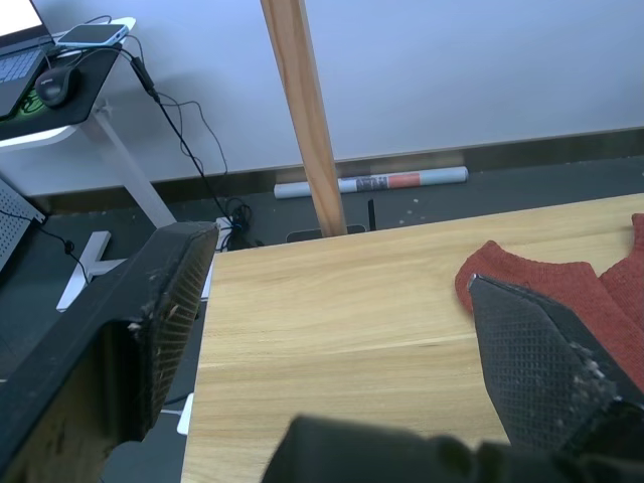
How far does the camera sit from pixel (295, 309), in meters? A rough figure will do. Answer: 0.34 m
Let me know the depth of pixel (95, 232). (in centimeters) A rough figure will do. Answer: 120 cm
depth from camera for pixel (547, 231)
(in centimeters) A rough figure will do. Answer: 31 cm
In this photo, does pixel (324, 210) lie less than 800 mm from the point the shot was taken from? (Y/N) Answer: Y
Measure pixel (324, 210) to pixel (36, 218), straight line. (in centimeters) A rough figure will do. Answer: 125 cm
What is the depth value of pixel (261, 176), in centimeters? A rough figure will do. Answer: 118 cm
